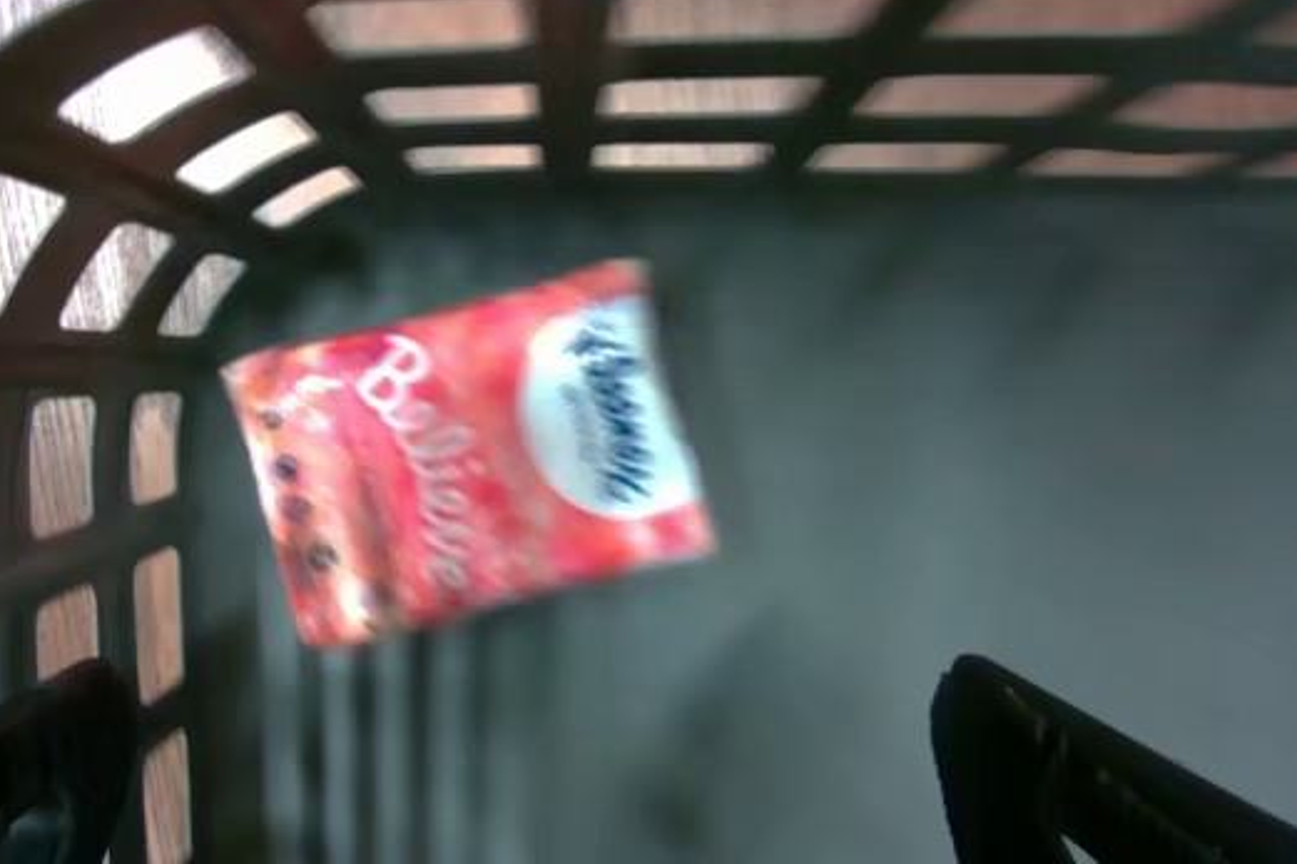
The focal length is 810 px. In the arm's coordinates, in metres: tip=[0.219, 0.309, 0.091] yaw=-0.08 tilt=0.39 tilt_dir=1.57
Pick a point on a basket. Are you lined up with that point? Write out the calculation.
Basket: pixel (997, 327)
Going straight down, the gripper lands at: (542, 572)
Error right in the image ~ 0.089 m
Error up in the image ~ 0.048 m
Image right, in the arm's axes = (cos(yaw), sin(yaw)) = (cos(-0.08), sin(-0.08)) = (0.997, -0.080)
Image up, in the arm's axes = (-sin(yaw), cos(yaw)) = (0.080, 0.997)
Move = error right * image right + error up * image up = 0.089 * (0.997, -0.080) + 0.048 * (0.080, 0.997) = (0.093, 0.041) m
Goal = tip + move = (0.219, 0.309) + (0.093, 0.041) = (0.312, 0.350) m
Distance to move = sqrt(0.093**2 + 0.041**2) = 0.102 m
Lined up (within 0.02 m)? 0.102 >= 0.02, so no
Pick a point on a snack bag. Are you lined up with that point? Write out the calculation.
Snack bag: pixel (471, 451)
Going straight down, the gripper lands at: (542, 572)
Error right in the image ~ -0.014 m
Error up in the image ~ 0.023 m
Image right, in the arm's axes = (cos(yaw), sin(yaw)) = (cos(-0.08), sin(-0.08)) = (0.997, -0.080)
Image up, in the arm's axes = (-sin(yaw), cos(yaw)) = (0.080, 0.997)
Move = error right * image right + error up * image up = -0.014 * (0.997, -0.080) + 0.023 * (0.080, 0.997) = (-0.012, 0.024) m
Goal = tip + move = (0.219, 0.309) + (-0.012, 0.024) = (0.207, 0.333) m
Distance to move = sqrt((-0.012)**2 + 0.024**2) = 0.027 m
Lined up (within 0.02 m)? 0.027 >= 0.02, so no
